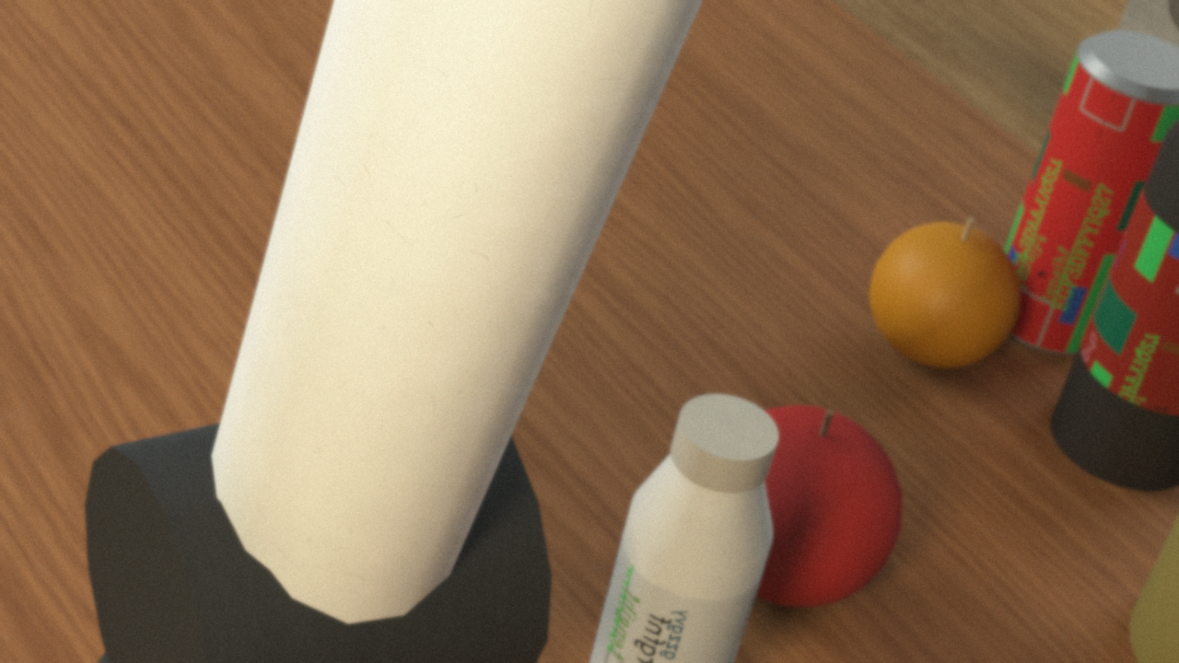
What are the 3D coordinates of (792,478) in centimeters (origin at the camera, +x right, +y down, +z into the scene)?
(6.8, 4.9, 70.8)

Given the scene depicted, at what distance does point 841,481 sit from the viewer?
27.91 inches

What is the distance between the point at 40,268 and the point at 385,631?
33.1 cm

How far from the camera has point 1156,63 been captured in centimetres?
83.8

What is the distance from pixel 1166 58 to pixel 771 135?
0.712 feet

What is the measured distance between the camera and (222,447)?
0.537m

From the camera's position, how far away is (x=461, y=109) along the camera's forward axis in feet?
1.344

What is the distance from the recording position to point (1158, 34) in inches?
102.78

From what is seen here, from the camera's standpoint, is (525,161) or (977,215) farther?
(977,215)

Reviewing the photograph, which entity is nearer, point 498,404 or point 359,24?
point 359,24

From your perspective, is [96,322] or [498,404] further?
[96,322]

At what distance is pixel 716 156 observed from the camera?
981 millimetres

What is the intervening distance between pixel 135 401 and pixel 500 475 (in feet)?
0.796

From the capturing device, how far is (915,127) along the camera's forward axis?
3.401 feet

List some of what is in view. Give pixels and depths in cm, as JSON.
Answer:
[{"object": "bottle", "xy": [694, 541], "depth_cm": 62.4}]

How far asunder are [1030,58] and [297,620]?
2.564 meters

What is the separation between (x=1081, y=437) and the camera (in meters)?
0.837

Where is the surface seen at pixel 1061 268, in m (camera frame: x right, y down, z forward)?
(0.196, -0.026, 0.872)
